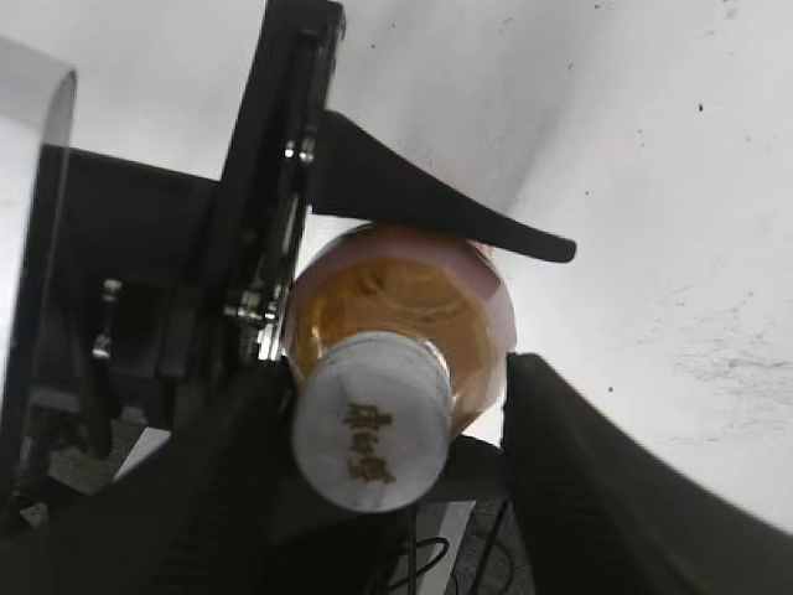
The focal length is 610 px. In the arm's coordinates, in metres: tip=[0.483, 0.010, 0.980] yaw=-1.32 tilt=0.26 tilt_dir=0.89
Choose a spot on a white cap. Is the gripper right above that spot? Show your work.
White cap: at (373, 412)
Going straight down, the gripper lands at: (393, 402)
Offset right in the picture ~ -0.002 m
Offset up in the picture ~ 0.005 m
Picture right, in the arm's axes = (cos(yaw), sin(yaw)) = (cos(-1.32), sin(-1.32)) = (0.248, -0.969)
Picture up, in the arm's axes = (-sin(yaw), cos(yaw)) = (0.969, 0.248)
Move = offset right * picture right + offset up * picture up = -0.002 * (0.248, -0.969) + 0.005 * (0.969, 0.248) = (0.004, 0.003) m
Target = tip + move = (0.483, 0.010) + (0.004, 0.003) = (0.487, 0.013) m
Distance to move = sqrt(0.004**2 + 0.003**2) = 0.005 m
Lined up (within 0.02 m)? 0.005 < 0.02, so yes
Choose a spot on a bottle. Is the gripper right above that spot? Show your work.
Bottle: at (400, 319)
Going straight down, the gripper lands at: (393, 402)
Offset right in the picture ~ -0.001 m
Offset up in the picture ~ 0.012 m
Picture right, in the arm's axes = (cos(yaw), sin(yaw)) = (cos(-1.32), sin(-1.32)) = (0.248, -0.969)
Picture up, in the arm's axes = (-sin(yaw), cos(yaw)) = (0.969, 0.248)
Move = offset right * picture right + offset up * picture up = -0.001 * (0.248, -0.969) + 0.012 * (0.969, 0.248) = (0.011, 0.004) m
Target = tip + move = (0.483, 0.010) + (0.011, 0.004) = (0.494, 0.014) m
Distance to move = sqrt(0.011**2 + 0.004**2) = 0.012 m
Lined up (within 0.02 m)? 0.012 < 0.02, so yes
